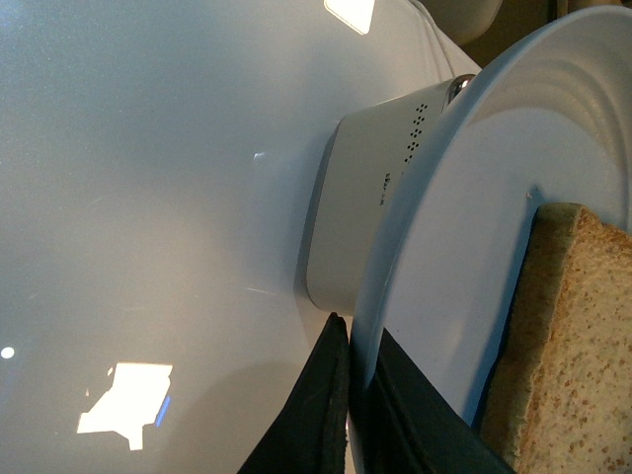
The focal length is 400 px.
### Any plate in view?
Yes.

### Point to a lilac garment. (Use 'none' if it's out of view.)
none

